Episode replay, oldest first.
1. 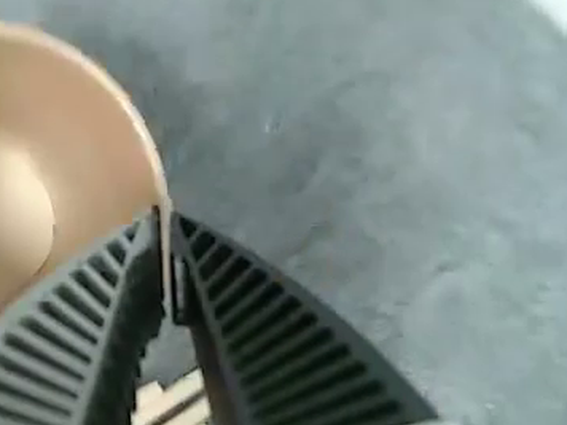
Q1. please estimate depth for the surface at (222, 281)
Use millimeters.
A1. 114 mm

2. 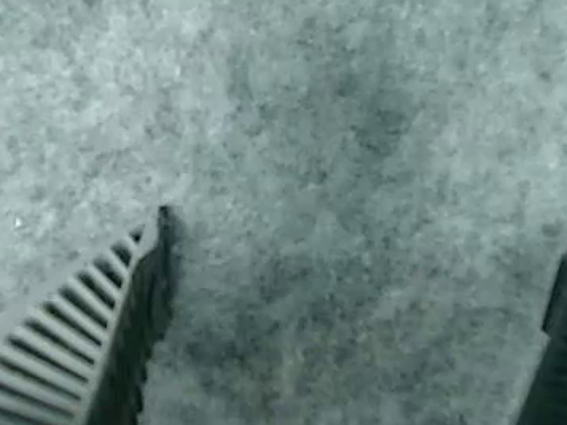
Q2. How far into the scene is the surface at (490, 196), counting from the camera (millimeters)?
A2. 145 mm

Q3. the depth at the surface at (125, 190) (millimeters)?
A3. 119 mm

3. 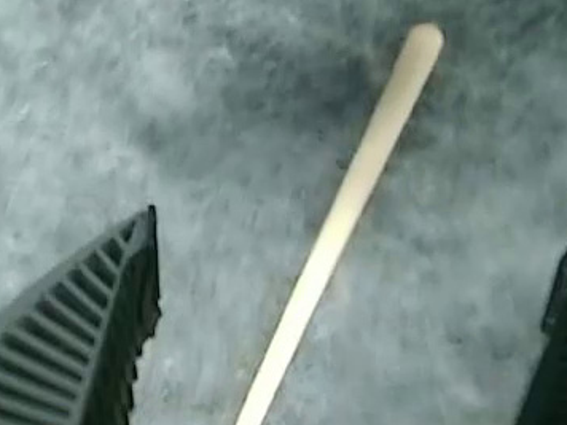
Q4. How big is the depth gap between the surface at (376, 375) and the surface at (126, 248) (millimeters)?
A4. 79 mm

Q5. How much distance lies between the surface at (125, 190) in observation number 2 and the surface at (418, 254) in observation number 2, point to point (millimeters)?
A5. 59 mm

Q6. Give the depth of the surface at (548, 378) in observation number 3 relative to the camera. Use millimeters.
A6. 86 mm

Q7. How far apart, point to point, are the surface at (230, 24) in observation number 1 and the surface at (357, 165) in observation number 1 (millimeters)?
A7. 69 mm

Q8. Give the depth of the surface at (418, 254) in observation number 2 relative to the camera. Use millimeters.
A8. 144 mm

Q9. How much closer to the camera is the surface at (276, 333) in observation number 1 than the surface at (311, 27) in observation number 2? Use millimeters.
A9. 22 mm

